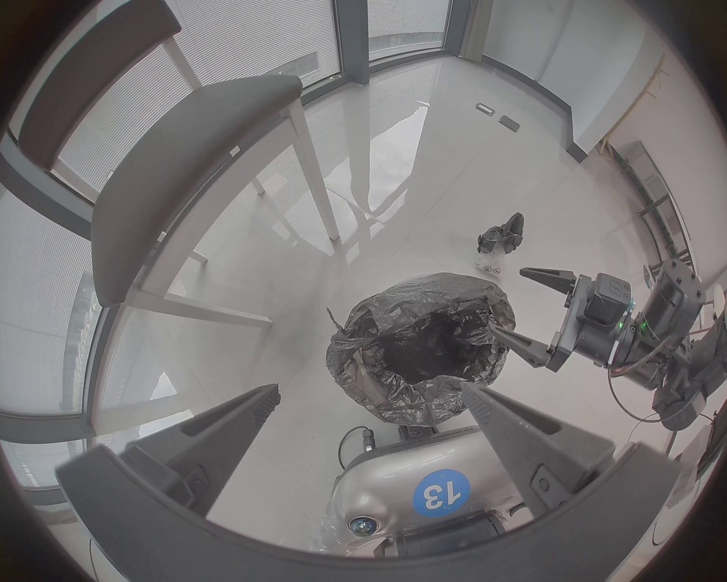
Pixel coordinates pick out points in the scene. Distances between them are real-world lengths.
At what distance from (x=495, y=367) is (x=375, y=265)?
0.40 metres

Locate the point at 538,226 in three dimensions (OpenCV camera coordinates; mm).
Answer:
(693, -259, 590)

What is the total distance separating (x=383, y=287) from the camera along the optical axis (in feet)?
1.84

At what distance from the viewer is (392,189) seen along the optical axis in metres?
0.63

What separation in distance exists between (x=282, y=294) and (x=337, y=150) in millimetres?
604

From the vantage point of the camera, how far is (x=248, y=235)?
1.982ft

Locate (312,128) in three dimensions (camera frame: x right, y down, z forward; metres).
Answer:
(-0.234, -0.762, 0.730)

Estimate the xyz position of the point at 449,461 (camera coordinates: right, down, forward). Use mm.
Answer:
(142, 280, 244)

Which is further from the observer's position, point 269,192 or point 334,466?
point 269,192

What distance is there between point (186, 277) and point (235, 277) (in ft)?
0.81

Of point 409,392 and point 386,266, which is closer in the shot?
point 409,392

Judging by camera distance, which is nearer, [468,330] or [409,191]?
[468,330]

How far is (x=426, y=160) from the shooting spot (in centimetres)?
66.2

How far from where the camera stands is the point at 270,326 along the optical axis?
537mm

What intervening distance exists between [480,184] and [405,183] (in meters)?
0.31

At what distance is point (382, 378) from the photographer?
0.904 feet

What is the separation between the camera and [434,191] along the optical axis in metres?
0.63

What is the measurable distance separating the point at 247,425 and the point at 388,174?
77.0 cm

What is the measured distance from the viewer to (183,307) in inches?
9.39

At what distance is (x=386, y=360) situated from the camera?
0.30m

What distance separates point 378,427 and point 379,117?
1224 mm

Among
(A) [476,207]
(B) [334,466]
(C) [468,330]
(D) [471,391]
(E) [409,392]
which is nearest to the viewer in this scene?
(D) [471,391]

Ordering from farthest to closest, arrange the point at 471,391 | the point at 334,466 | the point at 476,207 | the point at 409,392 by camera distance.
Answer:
1. the point at 476,207
2. the point at 334,466
3. the point at 409,392
4. the point at 471,391
